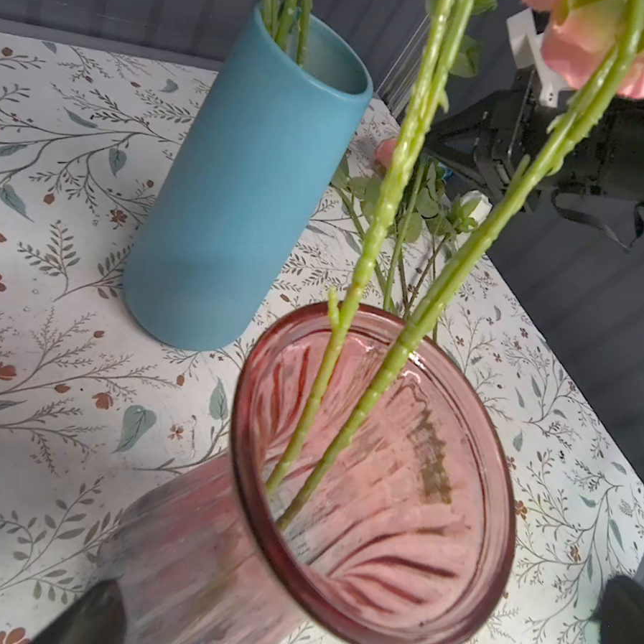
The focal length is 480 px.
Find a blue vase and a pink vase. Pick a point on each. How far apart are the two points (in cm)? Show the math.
Blue vase: at (268, 141), depth ≈ 24.6 cm
Pink vase: at (182, 553), depth ≈ 18.9 cm
Offset in the image plane ≈ 17.3 cm
Depth offset = 24.6 - 18.9 = 5.7 cm
Straight-line distance = sqrt(offset in the image plane^2 + depth offset^2) = sqrt(17.3^2 + 5.7^2) = 18.2 cm
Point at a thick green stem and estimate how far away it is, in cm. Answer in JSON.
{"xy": [593, 99], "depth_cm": 14.0}
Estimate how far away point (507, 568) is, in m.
0.14
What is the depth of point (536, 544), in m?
0.48
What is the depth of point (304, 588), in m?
0.11
